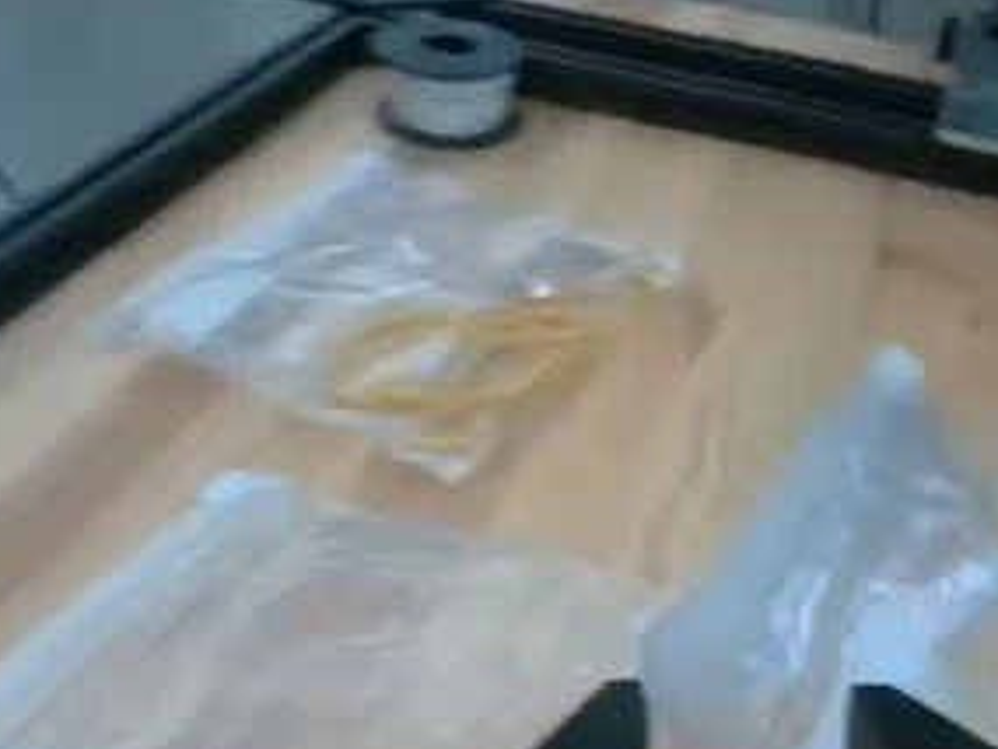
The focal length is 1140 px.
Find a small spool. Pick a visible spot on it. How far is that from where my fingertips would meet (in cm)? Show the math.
Where the fingertips would meet: at (759, 745), depth ≈ 11.0 cm
Small spool: at (453, 61), depth ≈ 50.0 cm
Ahead = object depth − fingertip depth = 50.0 − 11.0 = 39.0 cm
Right of the fingertips ≈ -9.9 cm
Down from the fingertips ≈ -23.4 cm
Straight-line distance = √(ahead² + right² + down²) = √(39.0² + (-9.9)² + (-23.4)²) = 46.5 cm
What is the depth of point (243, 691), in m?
0.27
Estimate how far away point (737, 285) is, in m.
0.44
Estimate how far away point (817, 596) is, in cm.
31.1
